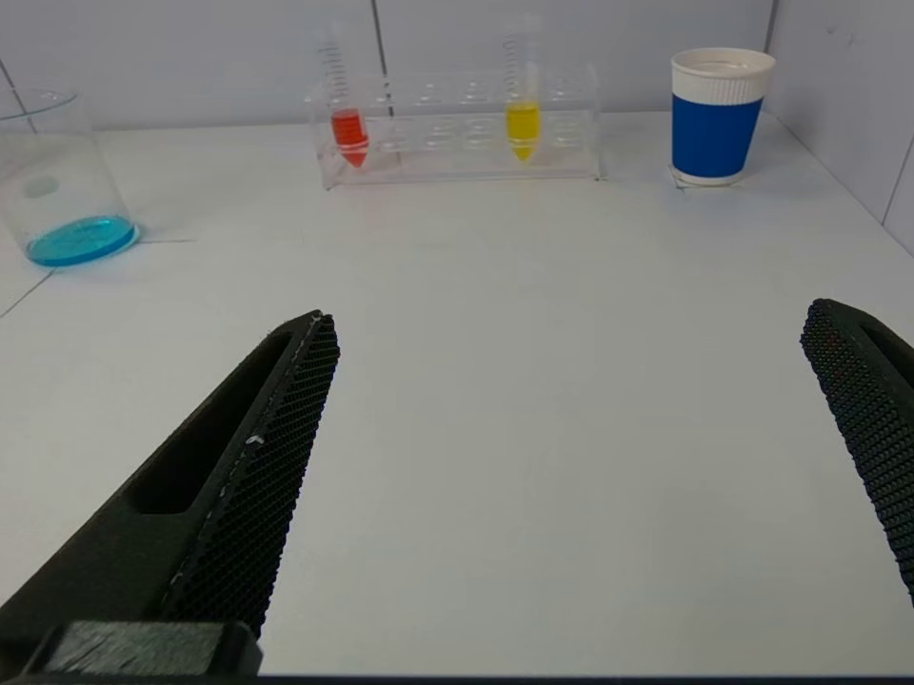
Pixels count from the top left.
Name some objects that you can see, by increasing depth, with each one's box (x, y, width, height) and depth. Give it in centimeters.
1. blue white paper cup: [672, 48, 104, 138], 45.2 cm
2. tube with red liquid: [319, 24, 50, 143], 51.1 cm
3. clear test tube rack: [311, 66, 292, 123], 63.8 cm
4. tube with yellow liquid: [503, 14, 37, 149], 64.3 cm

